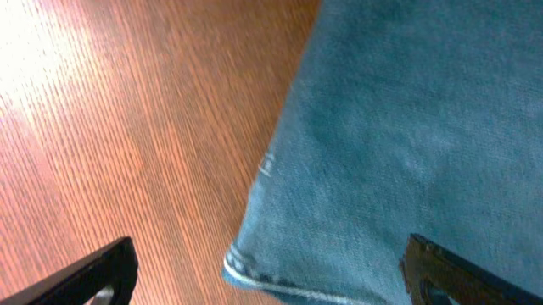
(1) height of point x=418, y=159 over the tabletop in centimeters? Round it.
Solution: 4
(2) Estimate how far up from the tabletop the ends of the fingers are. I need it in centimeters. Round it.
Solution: 9
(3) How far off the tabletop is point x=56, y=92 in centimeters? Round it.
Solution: 0
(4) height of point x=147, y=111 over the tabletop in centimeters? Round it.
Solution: 0
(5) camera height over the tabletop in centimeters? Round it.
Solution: 18
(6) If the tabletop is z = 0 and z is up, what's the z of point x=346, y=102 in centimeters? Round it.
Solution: 3
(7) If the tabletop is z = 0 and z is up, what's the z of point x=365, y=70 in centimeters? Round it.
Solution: 3
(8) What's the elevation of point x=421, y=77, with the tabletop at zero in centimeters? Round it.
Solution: 4
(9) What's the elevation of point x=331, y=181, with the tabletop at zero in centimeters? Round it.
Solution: 3
